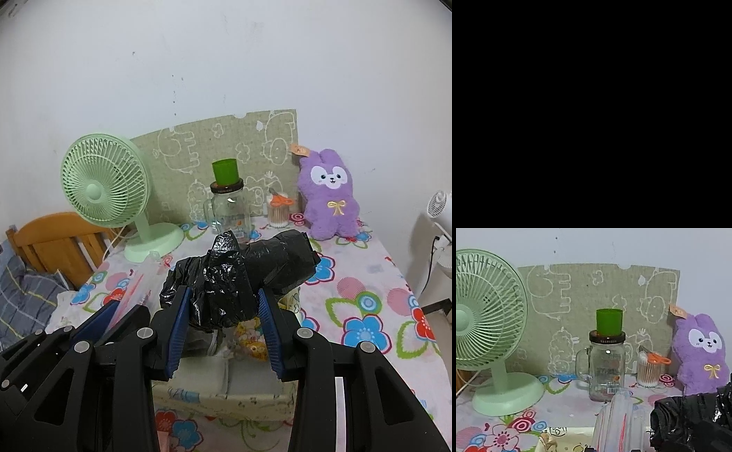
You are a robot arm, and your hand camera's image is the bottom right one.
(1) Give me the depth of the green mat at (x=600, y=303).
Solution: About 55.5 centimeters.
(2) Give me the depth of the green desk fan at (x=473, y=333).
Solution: About 32.9 centimeters.
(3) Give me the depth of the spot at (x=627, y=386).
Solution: About 52.8 centimeters.
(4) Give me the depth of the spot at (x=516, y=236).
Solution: About 49.8 centimeters.
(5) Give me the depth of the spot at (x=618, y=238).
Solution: About 50.9 centimeters.
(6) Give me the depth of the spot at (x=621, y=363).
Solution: About 45.6 centimeters.
